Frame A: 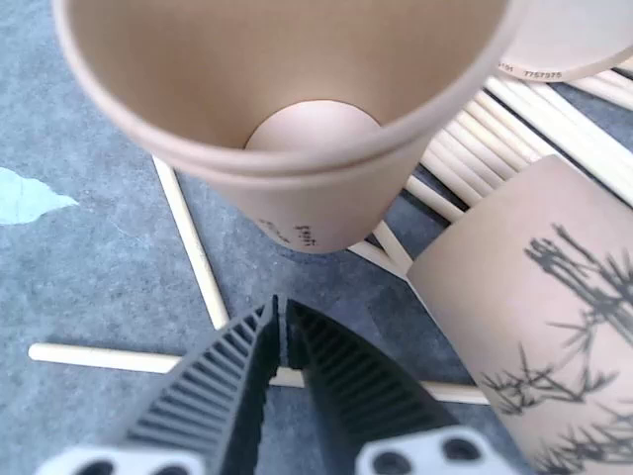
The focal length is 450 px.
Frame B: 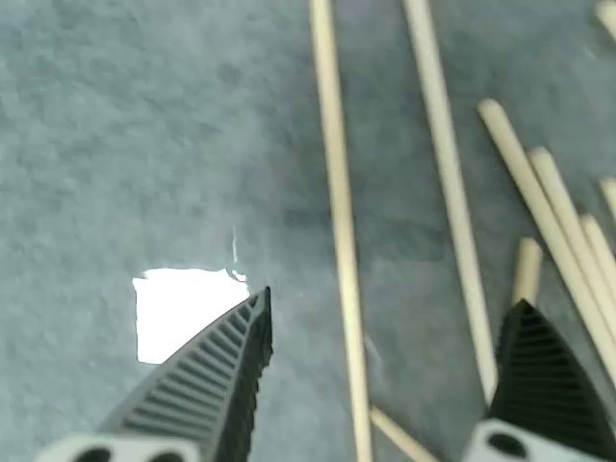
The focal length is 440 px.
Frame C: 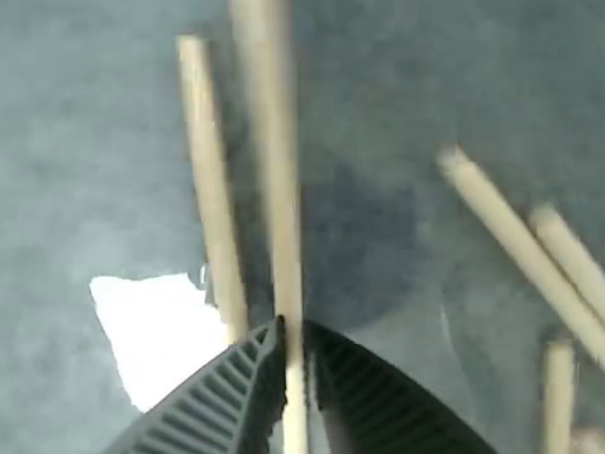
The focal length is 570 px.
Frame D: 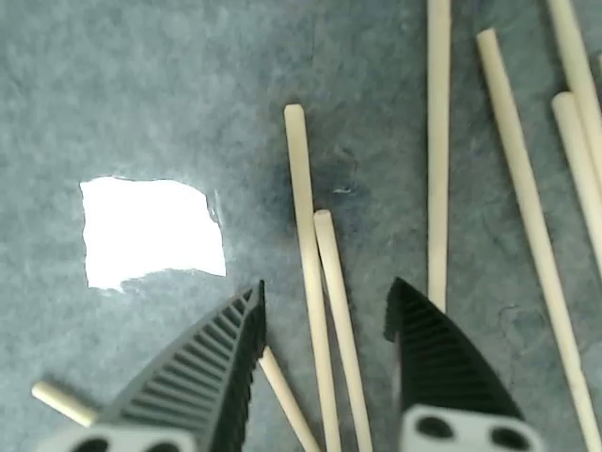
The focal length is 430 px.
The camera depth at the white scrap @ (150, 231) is 13.5 cm.
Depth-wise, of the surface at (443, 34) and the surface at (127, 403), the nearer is the surface at (127, 403).
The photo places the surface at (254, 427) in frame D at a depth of 17.7 cm.
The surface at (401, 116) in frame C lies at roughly 9.4 cm from the camera.
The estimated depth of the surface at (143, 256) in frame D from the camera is 13.9 cm.
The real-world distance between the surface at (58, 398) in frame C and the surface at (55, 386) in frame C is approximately 0.4 cm.
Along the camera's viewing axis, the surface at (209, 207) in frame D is 13.1 cm out.
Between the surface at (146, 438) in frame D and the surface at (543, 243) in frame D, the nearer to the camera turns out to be the surface at (146, 438) in frame D.
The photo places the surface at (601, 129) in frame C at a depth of 9.3 cm.
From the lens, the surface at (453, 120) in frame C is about 9.4 cm away.
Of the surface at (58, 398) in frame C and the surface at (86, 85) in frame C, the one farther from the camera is the surface at (58, 398) in frame C.
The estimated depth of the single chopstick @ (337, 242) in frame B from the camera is 14.9 cm.
